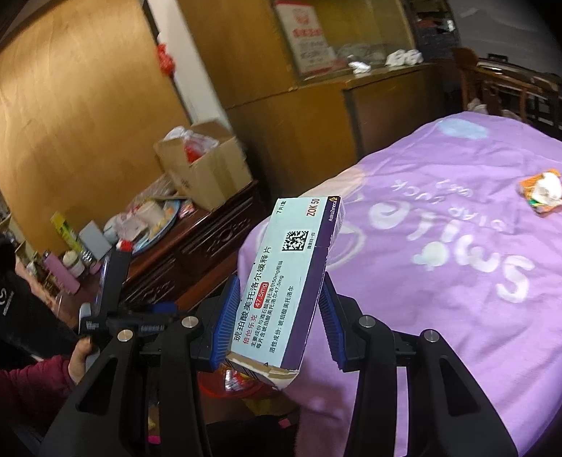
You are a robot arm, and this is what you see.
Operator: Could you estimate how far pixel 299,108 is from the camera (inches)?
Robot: ~19.6 in.
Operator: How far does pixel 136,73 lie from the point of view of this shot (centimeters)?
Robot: ~67.2 cm.
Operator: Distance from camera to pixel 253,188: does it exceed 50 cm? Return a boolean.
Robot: True
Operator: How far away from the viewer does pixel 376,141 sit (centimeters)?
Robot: ~47.8 cm.
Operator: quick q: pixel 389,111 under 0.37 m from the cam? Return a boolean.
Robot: False
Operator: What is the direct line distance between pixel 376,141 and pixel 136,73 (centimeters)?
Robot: ~104.2 cm.
